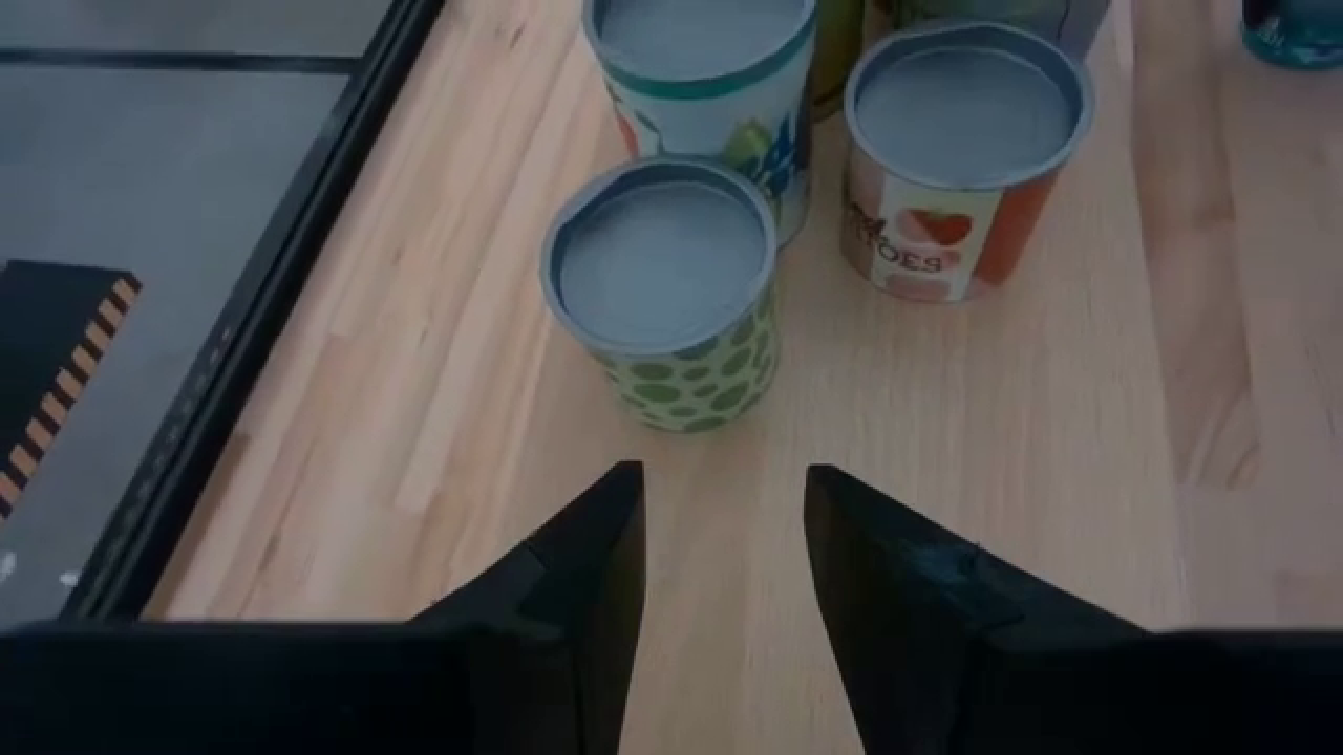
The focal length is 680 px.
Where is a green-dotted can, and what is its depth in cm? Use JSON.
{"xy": [668, 296], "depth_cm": 18.2}
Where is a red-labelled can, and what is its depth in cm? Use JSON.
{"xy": [955, 156], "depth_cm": 18.4}
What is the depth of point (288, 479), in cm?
41.2
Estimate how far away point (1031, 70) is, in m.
0.192
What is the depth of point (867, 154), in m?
0.186
